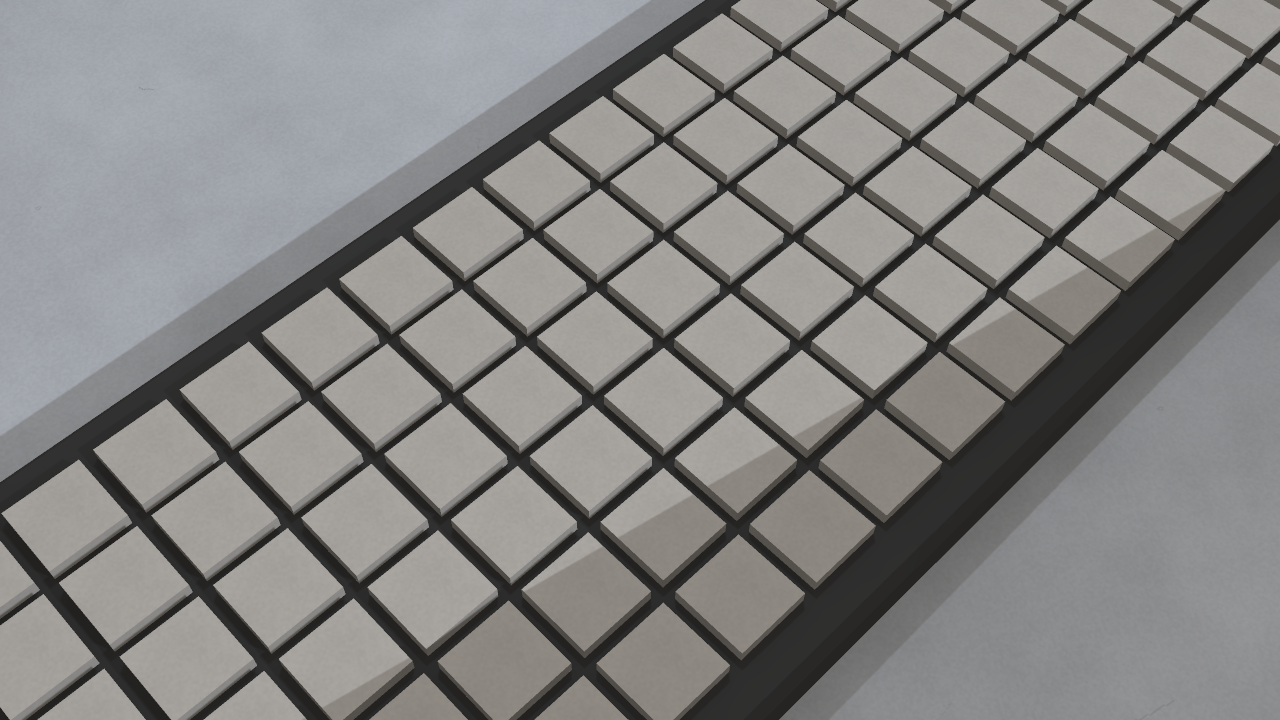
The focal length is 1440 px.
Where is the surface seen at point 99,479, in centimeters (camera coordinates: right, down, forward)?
(-10.0, 2.2, 26.6)

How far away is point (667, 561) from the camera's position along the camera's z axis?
254mm

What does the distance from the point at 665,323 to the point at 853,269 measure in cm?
4.1

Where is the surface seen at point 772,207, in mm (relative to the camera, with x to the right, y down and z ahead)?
(28, -32, 300)

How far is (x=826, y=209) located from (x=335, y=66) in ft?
0.413

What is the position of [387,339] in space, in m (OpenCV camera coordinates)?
(-0.050, -0.004, 0.284)

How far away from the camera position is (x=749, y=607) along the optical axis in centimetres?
25.0

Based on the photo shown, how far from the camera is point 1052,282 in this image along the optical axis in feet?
0.952

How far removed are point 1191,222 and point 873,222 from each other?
0.217ft

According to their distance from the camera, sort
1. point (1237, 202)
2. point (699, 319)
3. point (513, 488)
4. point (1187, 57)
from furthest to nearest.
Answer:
point (1187, 57) > point (1237, 202) > point (699, 319) > point (513, 488)

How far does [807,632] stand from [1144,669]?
0.064m

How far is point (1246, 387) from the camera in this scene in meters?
0.297

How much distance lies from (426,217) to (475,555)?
8.0 centimetres

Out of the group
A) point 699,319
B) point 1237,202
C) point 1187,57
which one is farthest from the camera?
point 1187,57

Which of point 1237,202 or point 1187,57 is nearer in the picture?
point 1237,202

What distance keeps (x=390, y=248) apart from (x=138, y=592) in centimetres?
8.5

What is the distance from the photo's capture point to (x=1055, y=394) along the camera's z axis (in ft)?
0.914

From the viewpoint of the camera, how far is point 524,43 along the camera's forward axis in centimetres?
35.1

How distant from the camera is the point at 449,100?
0.340 meters

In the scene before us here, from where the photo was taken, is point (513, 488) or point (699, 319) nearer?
point (513, 488)

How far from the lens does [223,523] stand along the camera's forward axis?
0.845 feet

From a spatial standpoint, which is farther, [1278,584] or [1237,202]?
[1237,202]

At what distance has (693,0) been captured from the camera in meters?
0.360
